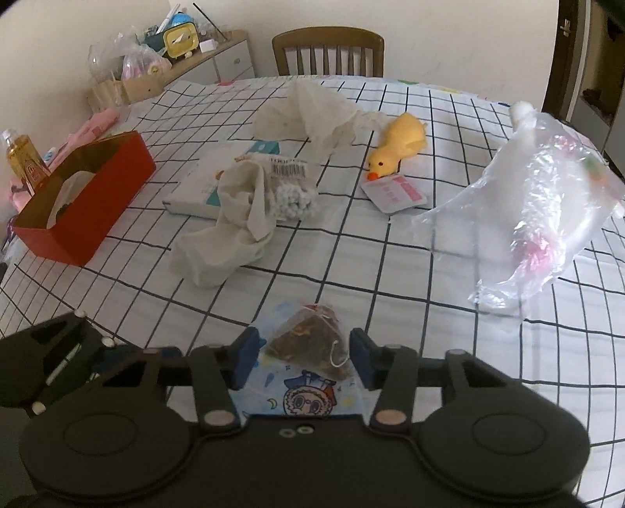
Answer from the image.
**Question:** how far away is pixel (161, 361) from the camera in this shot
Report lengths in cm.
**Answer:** about 8.0 centimetres

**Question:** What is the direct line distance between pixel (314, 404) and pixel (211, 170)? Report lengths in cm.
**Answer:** about 24.7 centimetres

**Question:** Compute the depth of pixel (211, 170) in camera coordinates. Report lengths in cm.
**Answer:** about 28.7 centimetres

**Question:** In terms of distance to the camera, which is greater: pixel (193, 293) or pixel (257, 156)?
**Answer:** pixel (257, 156)

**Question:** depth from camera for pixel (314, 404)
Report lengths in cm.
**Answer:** about 16.0 centimetres

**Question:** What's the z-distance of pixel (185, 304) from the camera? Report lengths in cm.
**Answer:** about 21.9 centimetres

